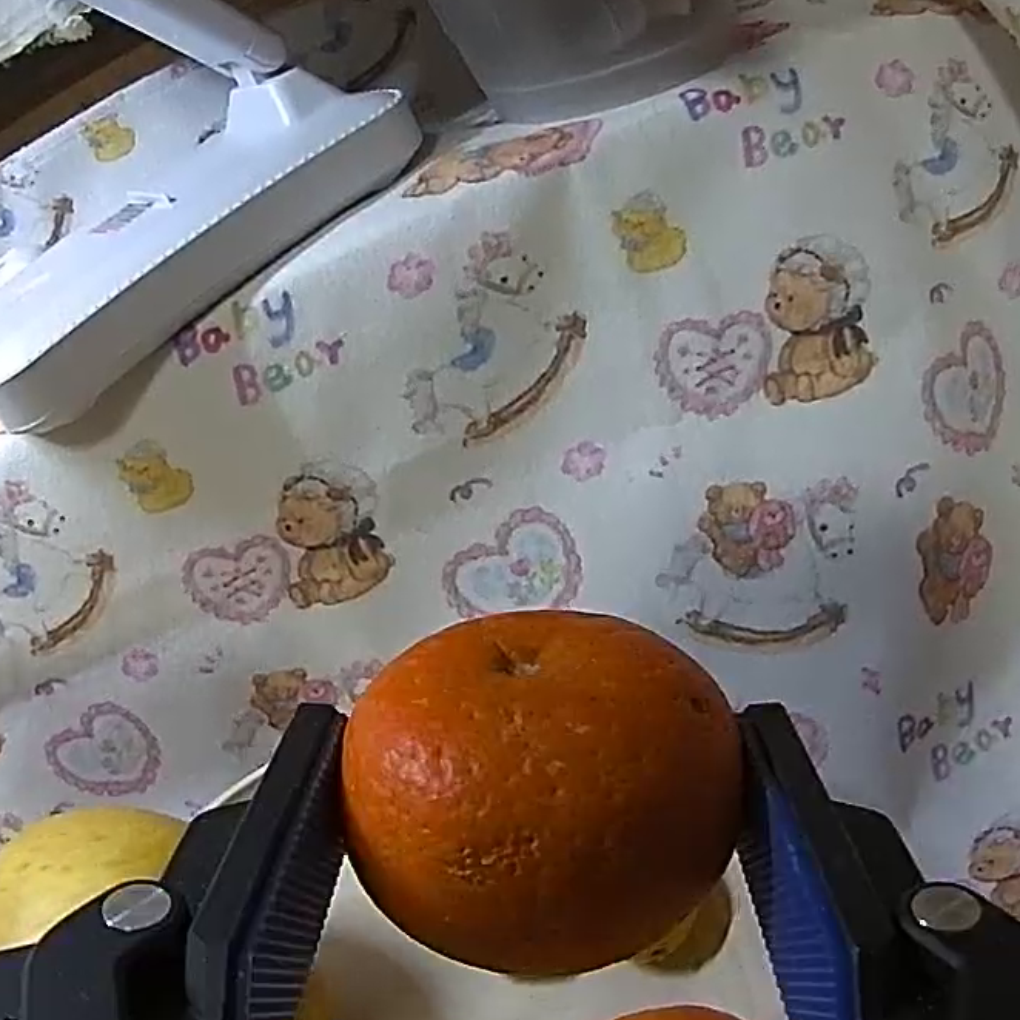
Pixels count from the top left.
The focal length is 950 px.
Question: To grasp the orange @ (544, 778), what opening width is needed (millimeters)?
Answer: Roughly 45 millimeters

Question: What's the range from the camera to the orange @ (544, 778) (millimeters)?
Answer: Roughly 95 millimeters

